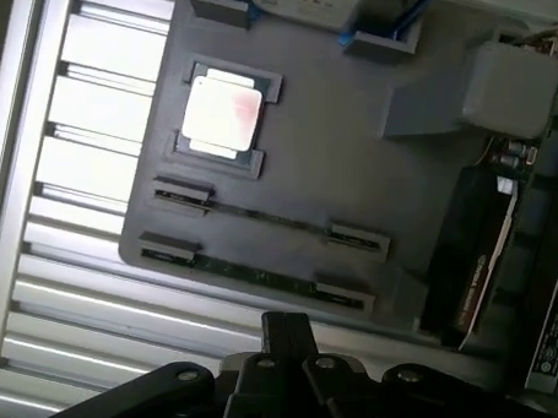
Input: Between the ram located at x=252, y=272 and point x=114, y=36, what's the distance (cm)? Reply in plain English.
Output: Roughly 17.3 centimeters.
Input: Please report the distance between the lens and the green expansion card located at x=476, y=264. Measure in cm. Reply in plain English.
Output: That's 24.0 centimeters.
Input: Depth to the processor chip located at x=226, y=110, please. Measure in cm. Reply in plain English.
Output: 28.1 centimeters from the camera.
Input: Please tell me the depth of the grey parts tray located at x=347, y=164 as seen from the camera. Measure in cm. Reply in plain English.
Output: I'd say 30.2 centimeters.
